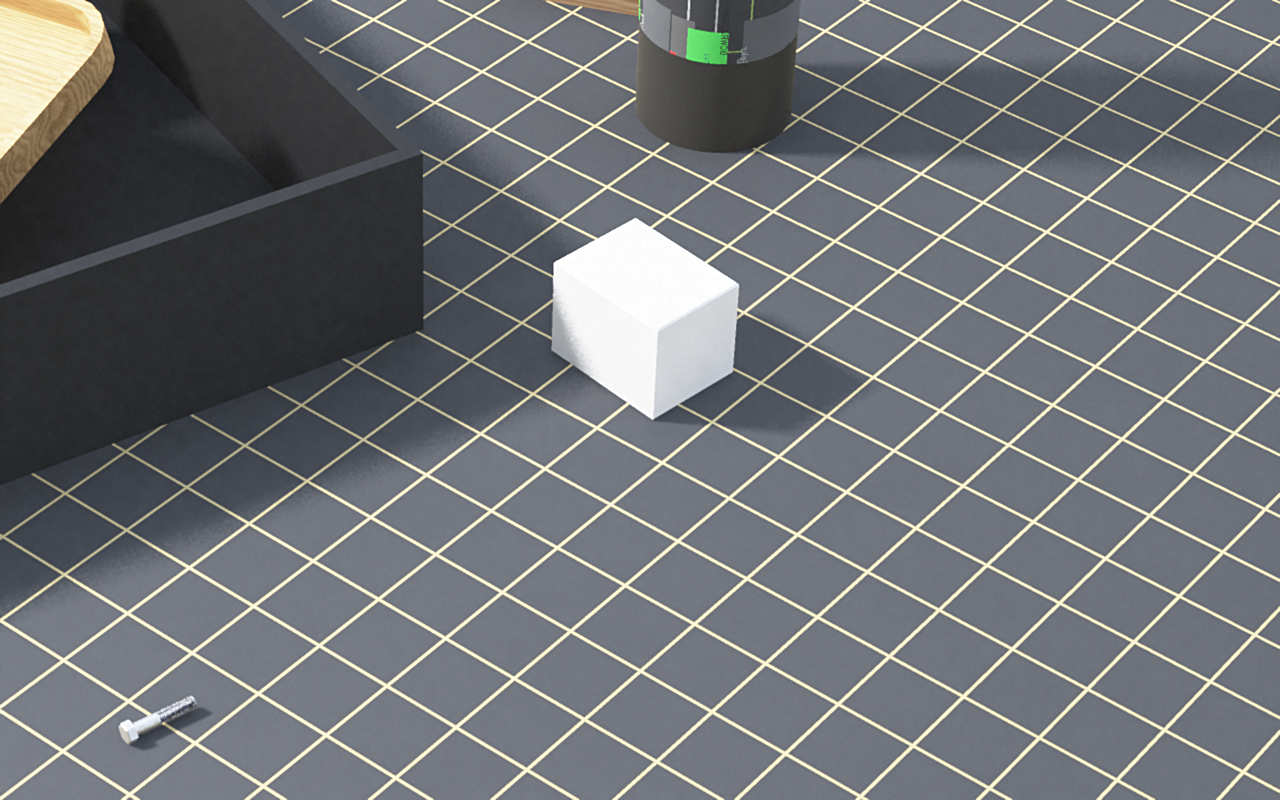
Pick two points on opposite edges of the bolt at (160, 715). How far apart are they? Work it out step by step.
Physical size ~ 2.5 cm
Endpoints: (121, 735), (194, 699)
Size in the image = sqrt((194 - 121)**2 + (735 - 699)**2) = 81 px
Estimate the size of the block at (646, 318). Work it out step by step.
Physical size ~ 7.0 cm
Endpoints: (561, 260), (727, 373)
Size in the image = sqrt((727 - 561)**2 + (373 - 260)**2) = 201 px
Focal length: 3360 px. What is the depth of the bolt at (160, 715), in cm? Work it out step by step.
Depth = focal length * physical size / size in the image = 3360 * 2.5 / 81 = 103.7 cm
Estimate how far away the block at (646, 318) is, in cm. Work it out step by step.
Depth = focal length * physical size / size in the image = 3360 * 7.0 / 201 = 117.0 cm
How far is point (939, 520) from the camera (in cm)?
110.6
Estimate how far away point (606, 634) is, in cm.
105.8
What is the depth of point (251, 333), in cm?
112.8
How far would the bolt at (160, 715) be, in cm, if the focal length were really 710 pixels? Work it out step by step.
Depth = focal length * physical size / size in the image = 710 * 2.5 / 81 = 21.9 cm
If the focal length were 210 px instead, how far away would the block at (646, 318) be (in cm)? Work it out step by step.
Depth = focal length * physical size / size in the image = 210 * 7.0 / 201 = 7.3 cm
